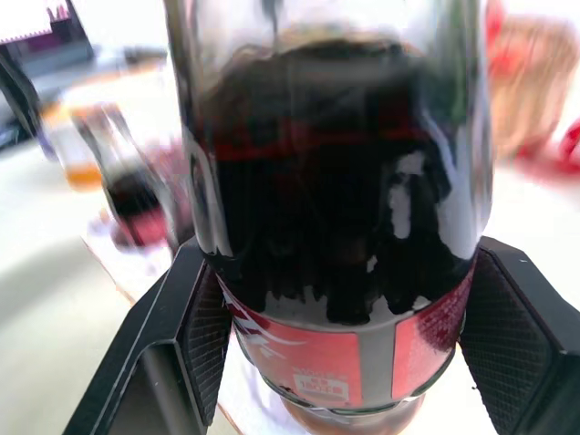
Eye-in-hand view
(1) distance point (107, 266) and point (267, 362)
1: 2 cm
2: 5 cm
3: 10 cm
4: 22 cm
Solution: 4
(2) What's the as-the-crow-flies distance from point (441, 364) to point (171, 301)?
1: 5 cm
2: 2 cm
3: 3 cm
Solution: 1
(3) Please give distance of point (491, 399) from point (372, 396).
1: 8 cm
2: 2 cm
3: 4 cm
4: 15 cm
Solution: 2
